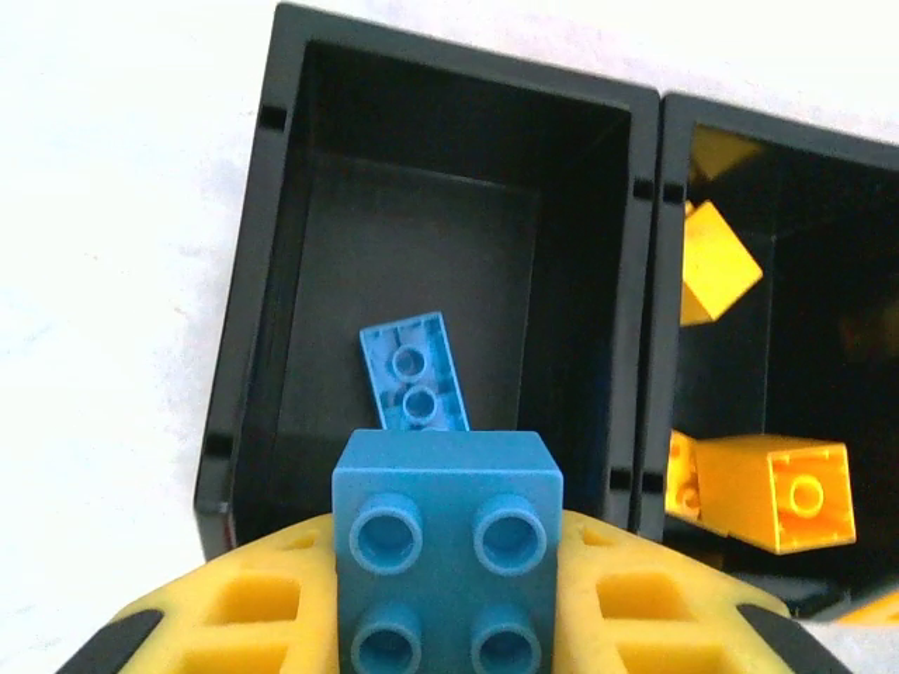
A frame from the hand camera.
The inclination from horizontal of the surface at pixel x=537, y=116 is 90 degrees.
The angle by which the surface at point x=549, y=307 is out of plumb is 1 degree.
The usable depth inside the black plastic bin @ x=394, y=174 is 3.0 in.
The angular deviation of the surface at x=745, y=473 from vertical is 2 degrees.
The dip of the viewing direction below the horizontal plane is 77 degrees.
